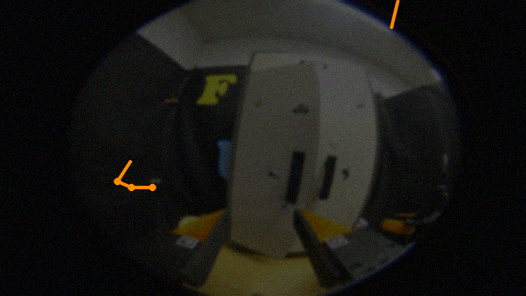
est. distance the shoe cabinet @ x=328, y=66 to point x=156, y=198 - 1432mm
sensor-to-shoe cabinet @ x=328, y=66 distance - 381mm
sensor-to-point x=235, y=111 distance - 859mm
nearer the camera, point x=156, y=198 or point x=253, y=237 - Point x=253, y=237
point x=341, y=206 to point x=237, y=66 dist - 1230mm
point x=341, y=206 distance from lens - 355mm
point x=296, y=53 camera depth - 411mm
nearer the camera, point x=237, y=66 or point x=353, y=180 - Point x=353, y=180
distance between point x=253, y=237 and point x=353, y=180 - 431mm
